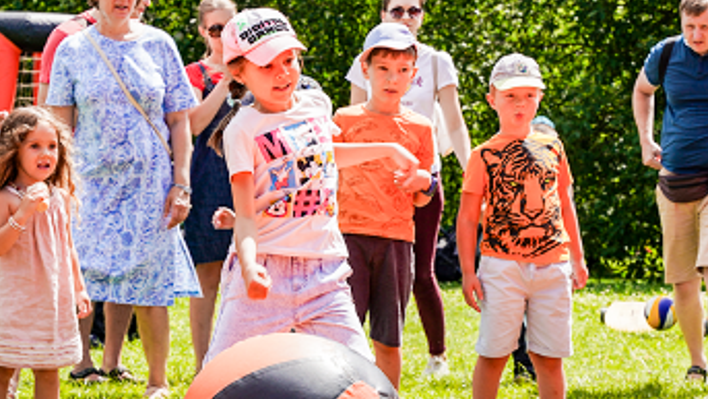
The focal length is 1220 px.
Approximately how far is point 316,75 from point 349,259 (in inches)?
608

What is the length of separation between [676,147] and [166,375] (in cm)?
353

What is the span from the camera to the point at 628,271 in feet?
64.2

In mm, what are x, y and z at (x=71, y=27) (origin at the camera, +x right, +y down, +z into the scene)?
(-1718, -1041, 7400)

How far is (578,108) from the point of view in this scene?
19.1 metres

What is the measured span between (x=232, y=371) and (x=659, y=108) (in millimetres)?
15997

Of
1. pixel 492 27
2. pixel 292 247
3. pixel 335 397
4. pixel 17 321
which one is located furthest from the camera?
pixel 492 27

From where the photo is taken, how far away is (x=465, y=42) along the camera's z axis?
2135 cm

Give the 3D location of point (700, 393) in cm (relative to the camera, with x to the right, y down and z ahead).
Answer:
(214, 120, 753)

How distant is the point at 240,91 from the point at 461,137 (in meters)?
2.15

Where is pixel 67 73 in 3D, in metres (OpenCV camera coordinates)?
(-1.63, -0.71, 6.90)

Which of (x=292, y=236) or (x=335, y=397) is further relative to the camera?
(x=292, y=236)

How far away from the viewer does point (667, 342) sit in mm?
10301

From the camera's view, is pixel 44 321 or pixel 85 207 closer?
pixel 44 321

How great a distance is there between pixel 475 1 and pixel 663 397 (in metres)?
14.8

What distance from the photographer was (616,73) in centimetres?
1950

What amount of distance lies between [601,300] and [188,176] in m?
8.04

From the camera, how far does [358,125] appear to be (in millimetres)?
5896

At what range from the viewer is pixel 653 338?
10.6m

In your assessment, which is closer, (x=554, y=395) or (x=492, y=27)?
(x=554, y=395)

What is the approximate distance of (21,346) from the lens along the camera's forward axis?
220 inches

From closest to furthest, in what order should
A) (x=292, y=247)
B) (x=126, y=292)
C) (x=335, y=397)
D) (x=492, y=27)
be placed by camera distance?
(x=335, y=397) → (x=292, y=247) → (x=126, y=292) → (x=492, y=27)

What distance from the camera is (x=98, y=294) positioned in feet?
23.1
